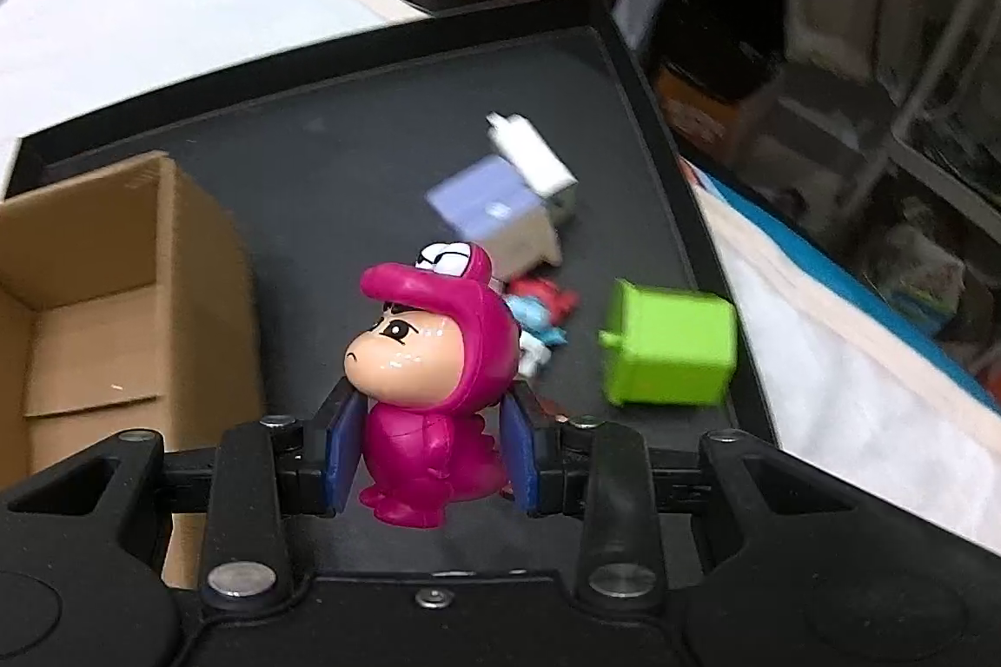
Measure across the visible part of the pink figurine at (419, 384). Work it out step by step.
Physical span ≈ 3.1 cm
Edge pixels: (350, 382), (507, 388)
Span in the image = √((507 − 350)² + (388 − 382)²) = 157 px
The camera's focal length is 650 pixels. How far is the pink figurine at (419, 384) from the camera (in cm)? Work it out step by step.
Distance from the camera = focal length × physical span / span in the image = 650 × 3.1 / 157 = 12.8 cm
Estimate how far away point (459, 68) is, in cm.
40.3
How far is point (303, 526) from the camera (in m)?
0.28
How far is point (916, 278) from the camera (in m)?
0.52
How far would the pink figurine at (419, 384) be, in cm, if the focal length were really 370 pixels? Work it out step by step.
Distance from the camera = focal length × physical span / span in the image = 370 × 3.1 / 157 = 7.3 cm
